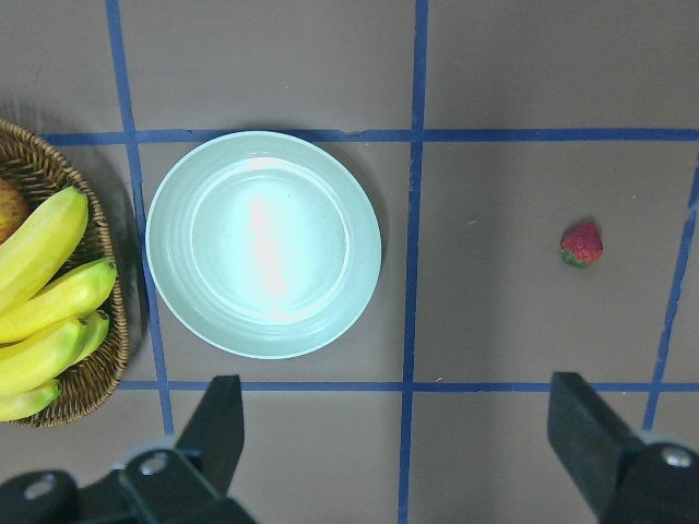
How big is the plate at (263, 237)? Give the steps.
Physical size ≈ 19.4 cm
Opposite edges: (146, 245), (380, 245)
Apparent size = 380 − 146 = 234 px
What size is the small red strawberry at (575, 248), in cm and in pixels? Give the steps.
Physical size ≈ 3.5 cm
Opposite edges: (561, 256), (600, 236)
Apparent size = √((600 − 561)² + (256 − 236)²) = 44 px
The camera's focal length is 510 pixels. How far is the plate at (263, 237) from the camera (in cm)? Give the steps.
Depth = focal length × physical size ÷ apparent size = 510 × 19.4 ÷ 234 = 42.3 cm
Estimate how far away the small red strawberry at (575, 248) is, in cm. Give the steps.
Depth = focal length × physical size ÷ apparent size = 510 × 3.5 ÷ 44 = 40.6 cm
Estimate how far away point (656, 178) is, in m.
0.43
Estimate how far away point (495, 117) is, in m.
0.41
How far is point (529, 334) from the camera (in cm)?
47.5
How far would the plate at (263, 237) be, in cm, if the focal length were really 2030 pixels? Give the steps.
Depth = focal length × physical size ÷ apparent size = 2030 × 19.4 ÷ 234 = 168.3 cm
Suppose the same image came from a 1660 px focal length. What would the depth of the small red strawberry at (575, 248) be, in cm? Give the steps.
Depth = focal length × physical size ÷ apparent size = 1660 × 3.5 ÷ 44 = 132.0 cm
